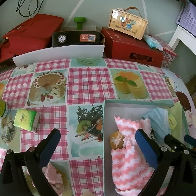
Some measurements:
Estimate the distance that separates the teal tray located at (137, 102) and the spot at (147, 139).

~14.0 centimeters

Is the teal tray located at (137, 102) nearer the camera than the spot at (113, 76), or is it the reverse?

The teal tray located at (137, 102)

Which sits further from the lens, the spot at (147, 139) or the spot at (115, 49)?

The spot at (115, 49)

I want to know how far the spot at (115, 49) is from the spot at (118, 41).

~4.2 centimeters

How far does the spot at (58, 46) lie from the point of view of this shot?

~28.4 centimeters

